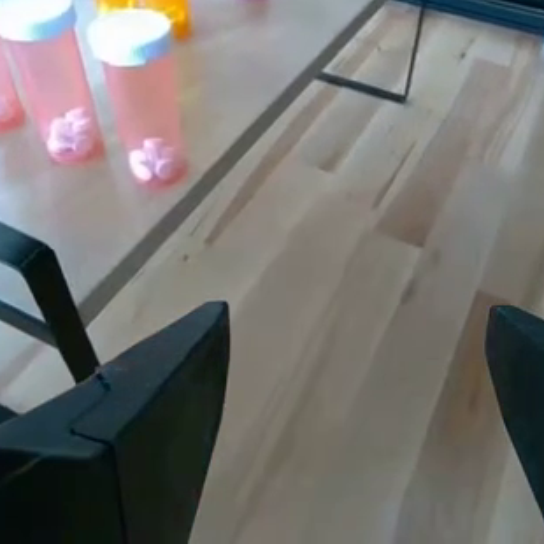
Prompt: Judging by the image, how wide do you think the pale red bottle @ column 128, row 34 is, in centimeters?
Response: 2.3 centimeters

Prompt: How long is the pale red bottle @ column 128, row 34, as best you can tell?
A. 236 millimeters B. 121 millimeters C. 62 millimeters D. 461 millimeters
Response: C

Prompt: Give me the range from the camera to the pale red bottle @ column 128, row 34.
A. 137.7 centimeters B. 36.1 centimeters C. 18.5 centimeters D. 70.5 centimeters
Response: C

